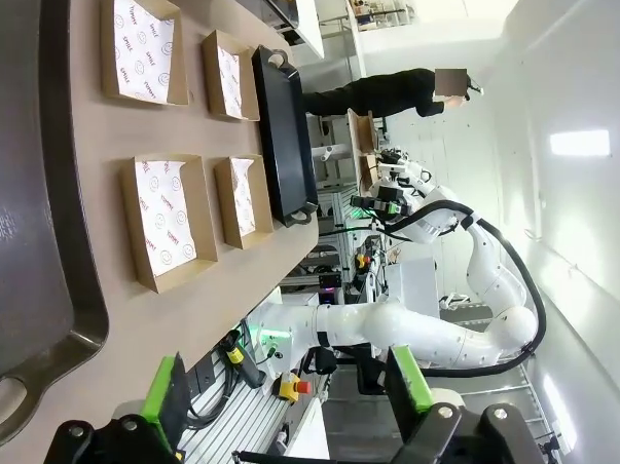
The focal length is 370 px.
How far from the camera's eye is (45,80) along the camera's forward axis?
9.68 inches

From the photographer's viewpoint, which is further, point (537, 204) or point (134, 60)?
point (537, 204)

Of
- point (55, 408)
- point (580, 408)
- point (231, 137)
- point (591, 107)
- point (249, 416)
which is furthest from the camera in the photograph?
point (580, 408)

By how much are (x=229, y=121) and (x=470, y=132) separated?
437.8cm

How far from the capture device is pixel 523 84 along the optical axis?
10.981ft

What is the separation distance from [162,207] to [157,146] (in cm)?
7.9

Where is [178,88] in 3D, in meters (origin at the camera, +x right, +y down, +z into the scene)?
(-0.167, -0.185, 0.435)

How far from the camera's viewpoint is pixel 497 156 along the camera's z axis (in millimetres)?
4289

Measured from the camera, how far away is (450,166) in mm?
4444

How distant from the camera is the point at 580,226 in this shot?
2652 mm

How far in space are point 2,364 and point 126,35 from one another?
374 mm

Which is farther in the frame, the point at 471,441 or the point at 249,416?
the point at 249,416

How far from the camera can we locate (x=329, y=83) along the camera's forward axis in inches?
155.26

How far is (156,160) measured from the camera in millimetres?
399

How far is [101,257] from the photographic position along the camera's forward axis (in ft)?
1.060

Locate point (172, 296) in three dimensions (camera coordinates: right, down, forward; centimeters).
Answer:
(-16.7, 7.8, 42.7)

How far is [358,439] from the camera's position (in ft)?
12.504

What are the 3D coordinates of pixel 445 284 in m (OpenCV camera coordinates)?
(1.578, 0.609, 4.114)

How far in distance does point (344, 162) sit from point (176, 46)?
2657 mm

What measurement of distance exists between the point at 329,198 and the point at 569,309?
8.454ft

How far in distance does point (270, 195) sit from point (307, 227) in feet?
0.941

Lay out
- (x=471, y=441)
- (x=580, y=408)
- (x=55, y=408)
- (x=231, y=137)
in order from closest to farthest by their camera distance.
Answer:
1. (x=471, y=441)
2. (x=55, y=408)
3. (x=231, y=137)
4. (x=580, y=408)

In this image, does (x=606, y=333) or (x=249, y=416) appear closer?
(x=249, y=416)
